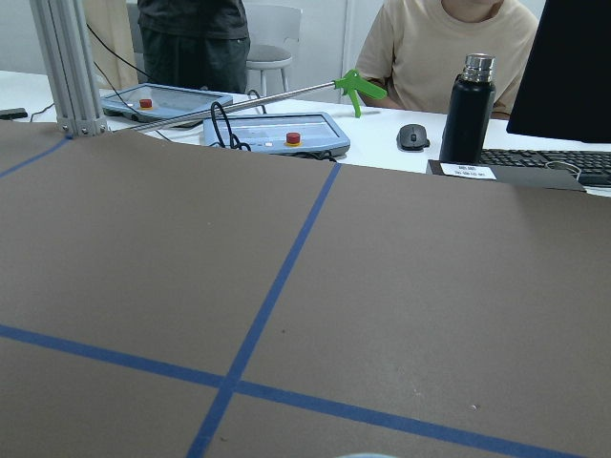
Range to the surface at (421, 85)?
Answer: Around 117.0 centimetres
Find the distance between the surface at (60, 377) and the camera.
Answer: Around 29.4 centimetres
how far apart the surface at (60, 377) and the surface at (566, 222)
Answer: Around 51.9 centimetres
